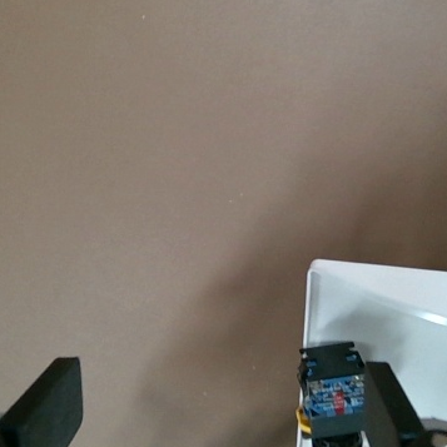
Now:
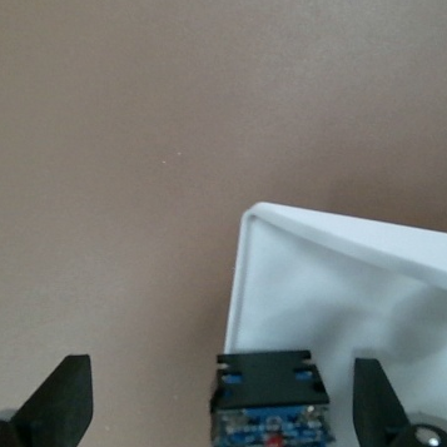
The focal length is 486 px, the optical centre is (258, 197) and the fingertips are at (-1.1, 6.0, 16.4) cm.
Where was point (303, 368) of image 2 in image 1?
[351, 353]
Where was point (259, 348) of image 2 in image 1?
[323, 342]
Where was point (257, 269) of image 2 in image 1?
[319, 298]
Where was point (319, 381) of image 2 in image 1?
[361, 360]
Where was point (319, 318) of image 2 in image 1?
[360, 322]
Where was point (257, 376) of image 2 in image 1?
[325, 361]
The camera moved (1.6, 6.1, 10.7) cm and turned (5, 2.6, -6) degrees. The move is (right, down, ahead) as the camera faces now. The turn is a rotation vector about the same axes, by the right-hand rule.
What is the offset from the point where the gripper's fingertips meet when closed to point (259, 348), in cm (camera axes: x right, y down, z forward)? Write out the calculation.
Match in image 1: (323, 342)
Lens distortion: small
Without the rotation = (323, 342) rotated by (-5, -2.6, 6) degrees = (284, 394)
Parallax in y = 394 - 348 = 46 px
Pixels from centre = 394 - 197 = 197 px
Depth = (focal length * move down - pixels from centre * move ahead) / parallax = (486 * 6.1 - 197 * 10.7) / 46 = (2964.6 - 2107.9) / 46 = 856.7 / 46 = 18.6 cm
Right of the camera = (x - centre x) * depth / focal length = (259 - 258) * 18.6 / 486 = 0.0 cm
Down from the camera = (y - centre y) * depth / focal length = (348 - 197) * 18.6 / 486 = 5.8 cm
From the fingertips = (right, down, depth) - fingertips = (0.0, 5.8, 18.6) - (-1.1, 6.0, 16.4) = (1.1, -0.2, 2.2) cm
If I closed now, would that point be between the fingertips? no
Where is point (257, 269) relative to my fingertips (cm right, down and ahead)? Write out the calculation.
Match in image 1: (319, 298)
Lens distortion: small
Without the rotation = (319, 298) rotated by (-5, -2.6, 6) degrees = (285, 347)
Parallax in y = 347 - 269 = 78 px
Pixels from centre = 347 - 197 = 150 px
Depth = (focal length * move down - pixels from centre * move ahead) / parallax = (486 * 6.1 - 150 * 10.7) / 78 = (2964.6 - 1605) / 78 = 1359.6 / 78 = 17.4 cm
Right of the camera = (x - centre x) * depth / focal length = (257 - 258) * 17.4 / 486 = 0.0 cm
Down from the camera = (y - centre y) * depth / focal length = (269 - 197) * 17.4 / 486 = 2.6 cm
From the fingertips = (right, down, depth) - fingertips = (0.0, 2.6, 17.4) - (-1.1, 6.0, 16.4) = (1.1, -3.4, 1.0) cm
If I closed now, would that point be between the fingertips? no
